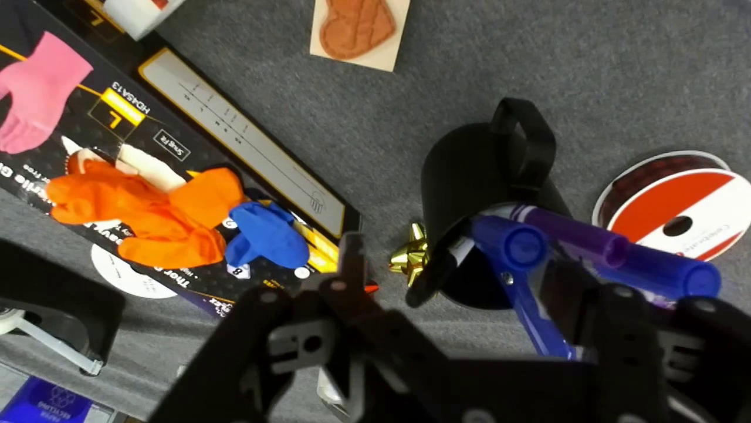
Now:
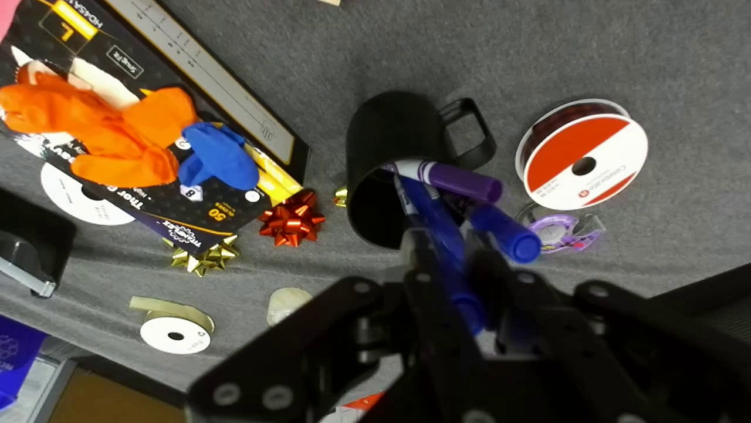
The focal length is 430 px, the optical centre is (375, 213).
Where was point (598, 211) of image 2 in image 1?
hidden
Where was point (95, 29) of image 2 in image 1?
[142, 115]
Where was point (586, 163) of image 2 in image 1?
[678, 222]
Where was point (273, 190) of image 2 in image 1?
[323, 265]
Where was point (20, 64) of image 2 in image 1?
[70, 153]
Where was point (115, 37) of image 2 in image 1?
[162, 122]
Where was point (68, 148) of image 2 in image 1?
[116, 231]
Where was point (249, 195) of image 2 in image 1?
[298, 272]
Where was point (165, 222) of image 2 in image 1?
[212, 300]
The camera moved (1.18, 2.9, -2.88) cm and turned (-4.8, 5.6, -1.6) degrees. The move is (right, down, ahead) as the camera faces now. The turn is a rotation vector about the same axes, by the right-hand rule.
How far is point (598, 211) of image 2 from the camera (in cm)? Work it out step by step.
In image 1: hidden, so can't triangulate
Depth by eye ≈ 44.2 cm
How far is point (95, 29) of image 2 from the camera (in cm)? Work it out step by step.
In image 1: (142, 115)
Lens distortion: small
Without the rotation = (142, 115) rotated by (4.8, -5.6, 1.6) degrees = (81, 61)
Disparity in y = 61 - 29 = 32 px
Pixels from centre = 61 - 213 = -152 px
Depth = (focal length × move down - pixels from centre × move ahead) / disparity = (430 × 2.9 - (-152) × (-2.88)) / 32 = (1247 - 437.76) / 32 = 809.24 / 32 = 25.3 cm
